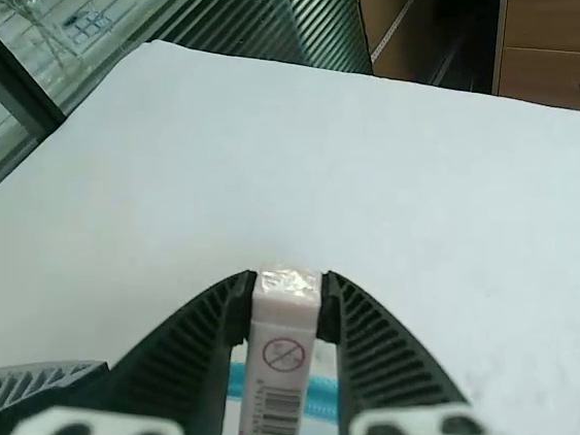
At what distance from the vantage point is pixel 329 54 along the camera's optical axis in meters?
1.461

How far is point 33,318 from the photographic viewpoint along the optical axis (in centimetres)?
54.9

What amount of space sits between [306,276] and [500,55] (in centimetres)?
170.4

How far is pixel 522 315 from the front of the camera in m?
0.396

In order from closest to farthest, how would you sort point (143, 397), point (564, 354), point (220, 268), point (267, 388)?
point (143, 397)
point (267, 388)
point (564, 354)
point (220, 268)

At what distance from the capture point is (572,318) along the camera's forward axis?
15.13 inches

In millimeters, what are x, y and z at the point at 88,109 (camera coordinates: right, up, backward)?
(-337, 180, -789)

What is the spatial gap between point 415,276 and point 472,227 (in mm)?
79

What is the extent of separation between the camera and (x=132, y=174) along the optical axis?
65.6cm

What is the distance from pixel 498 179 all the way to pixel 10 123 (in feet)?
2.481

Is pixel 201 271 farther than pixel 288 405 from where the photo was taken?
Yes

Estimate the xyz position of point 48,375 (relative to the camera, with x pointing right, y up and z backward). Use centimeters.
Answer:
(-9.2, -6.0, -18.0)

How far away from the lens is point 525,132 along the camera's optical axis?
0.515 meters

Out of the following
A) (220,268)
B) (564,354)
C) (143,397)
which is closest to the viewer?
(143,397)

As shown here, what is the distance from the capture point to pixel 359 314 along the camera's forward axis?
116 millimetres

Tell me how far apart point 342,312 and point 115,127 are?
70.3 centimetres

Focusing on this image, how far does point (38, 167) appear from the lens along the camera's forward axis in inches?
28.73

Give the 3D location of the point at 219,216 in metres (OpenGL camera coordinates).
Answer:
(-0.085, 0.001, -0.564)

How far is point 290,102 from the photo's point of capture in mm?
662

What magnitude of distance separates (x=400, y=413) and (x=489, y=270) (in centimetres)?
38.9

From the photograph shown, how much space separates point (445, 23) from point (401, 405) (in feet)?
7.912

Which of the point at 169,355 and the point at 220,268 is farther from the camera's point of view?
the point at 220,268

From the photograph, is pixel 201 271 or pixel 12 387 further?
pixel 201 271
